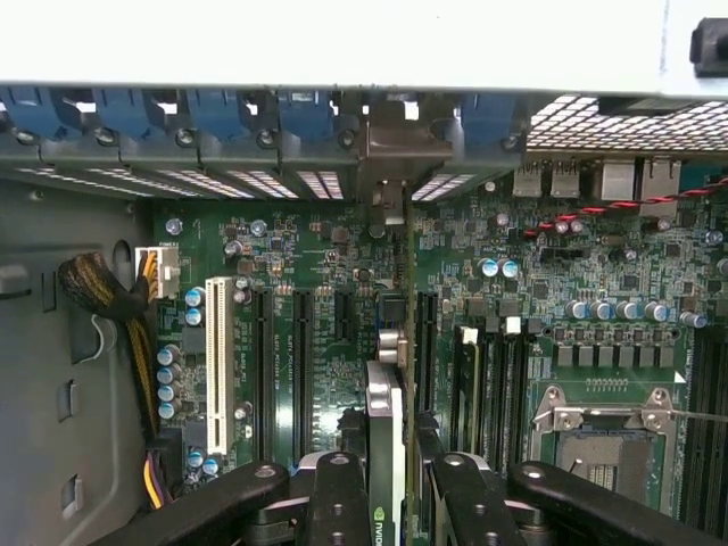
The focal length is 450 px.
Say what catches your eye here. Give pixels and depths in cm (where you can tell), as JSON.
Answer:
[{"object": "white socket", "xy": [213, 365], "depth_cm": 21.5}, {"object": "gpu", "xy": [385, 433]}, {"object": "CPU socket", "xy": [597, 438], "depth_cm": 23.1}]

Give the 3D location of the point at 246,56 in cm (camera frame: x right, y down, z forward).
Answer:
(-1.8, -3.5, 7.0)

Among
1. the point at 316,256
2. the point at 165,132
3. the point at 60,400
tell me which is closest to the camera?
the point at 165,132

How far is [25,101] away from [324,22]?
73 millimetres

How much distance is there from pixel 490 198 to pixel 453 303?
0.055m

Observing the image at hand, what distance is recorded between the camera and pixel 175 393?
225 millimetres

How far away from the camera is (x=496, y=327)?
21.1cm

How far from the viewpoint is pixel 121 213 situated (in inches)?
8.00

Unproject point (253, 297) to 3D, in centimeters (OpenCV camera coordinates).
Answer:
(-5.4, 0.9, 22.2)

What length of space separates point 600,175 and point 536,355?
0.092 metres

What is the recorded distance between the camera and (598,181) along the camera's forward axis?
198 millimetres

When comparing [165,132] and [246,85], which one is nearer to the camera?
[246,85]

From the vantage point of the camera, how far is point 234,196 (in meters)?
0.204

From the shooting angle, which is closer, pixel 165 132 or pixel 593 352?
pixel 165 132

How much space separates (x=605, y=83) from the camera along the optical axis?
72 millimetres

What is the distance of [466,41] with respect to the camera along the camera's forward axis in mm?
71

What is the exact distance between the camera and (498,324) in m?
0.215

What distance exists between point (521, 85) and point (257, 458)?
216 millimetres
